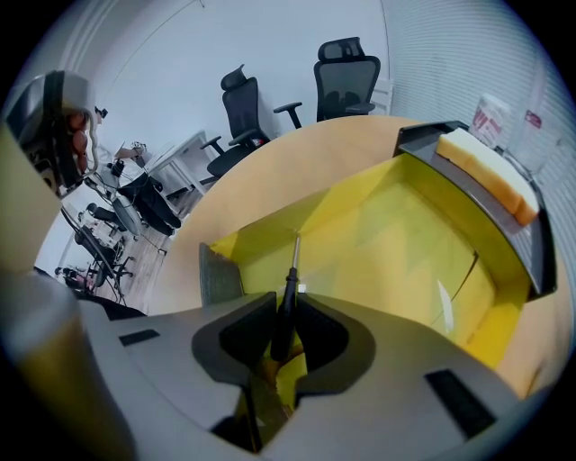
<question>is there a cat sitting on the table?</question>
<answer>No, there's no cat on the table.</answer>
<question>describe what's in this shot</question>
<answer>A wrist or gripper camera view of a dark-handled screwdriver-like tool between the gripper's jaws over a yellow box on a round wooden table, with a slice of bread on a dark tray beside it and black office chairs behind.</answer>
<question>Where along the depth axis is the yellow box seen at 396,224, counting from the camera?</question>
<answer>Approx. 5.0 inches</answer>
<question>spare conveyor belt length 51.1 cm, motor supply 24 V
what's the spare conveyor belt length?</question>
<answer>51.1 cm</answer>
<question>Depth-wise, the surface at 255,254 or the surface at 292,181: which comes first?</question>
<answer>The surface at 255,254</answer>
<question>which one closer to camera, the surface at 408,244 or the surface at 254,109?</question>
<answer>The surface at 408,244</answer>
